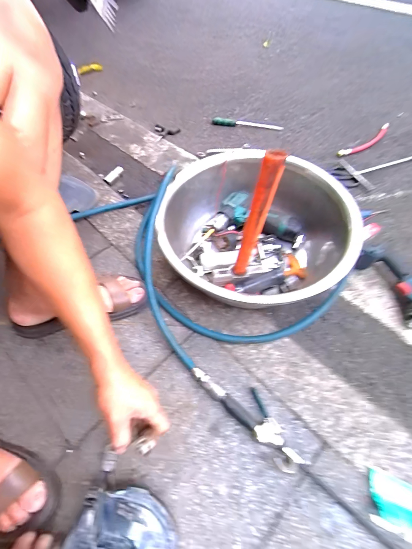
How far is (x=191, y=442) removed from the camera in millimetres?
451

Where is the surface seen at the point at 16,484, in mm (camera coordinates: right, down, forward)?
(-276, 305, 383)

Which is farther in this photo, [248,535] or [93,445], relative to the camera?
[93,445]

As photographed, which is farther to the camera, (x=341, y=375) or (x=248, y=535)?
(x=341, y=375)

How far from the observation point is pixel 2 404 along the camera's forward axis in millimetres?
465

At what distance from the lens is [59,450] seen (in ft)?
1.44

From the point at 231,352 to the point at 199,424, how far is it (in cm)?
14.2

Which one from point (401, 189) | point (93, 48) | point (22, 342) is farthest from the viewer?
point (93, 48)

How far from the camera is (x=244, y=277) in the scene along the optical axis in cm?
58.9

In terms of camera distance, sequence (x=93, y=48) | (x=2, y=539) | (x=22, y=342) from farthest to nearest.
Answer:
(x=93, y=48)
(x=22, y=342)
(x=2, y=539)

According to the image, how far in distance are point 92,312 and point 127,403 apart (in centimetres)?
13.3

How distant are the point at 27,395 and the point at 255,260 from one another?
0.54m

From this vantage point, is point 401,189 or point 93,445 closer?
point 93,445

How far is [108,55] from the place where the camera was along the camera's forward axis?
4.565ft

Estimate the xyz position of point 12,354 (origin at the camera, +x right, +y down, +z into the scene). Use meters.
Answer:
(-0.370, 0.154, 0.504)

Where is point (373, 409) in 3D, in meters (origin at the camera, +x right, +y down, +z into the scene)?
(0.306, 0.248, 0.483)

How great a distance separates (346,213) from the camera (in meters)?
0.56

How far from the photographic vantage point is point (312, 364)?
1.726ft

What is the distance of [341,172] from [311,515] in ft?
2.84

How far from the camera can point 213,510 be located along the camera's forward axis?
15.89 inches

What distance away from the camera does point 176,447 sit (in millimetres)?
446

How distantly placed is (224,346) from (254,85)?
4.101 feet

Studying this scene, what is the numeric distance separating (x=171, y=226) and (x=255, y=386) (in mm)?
399
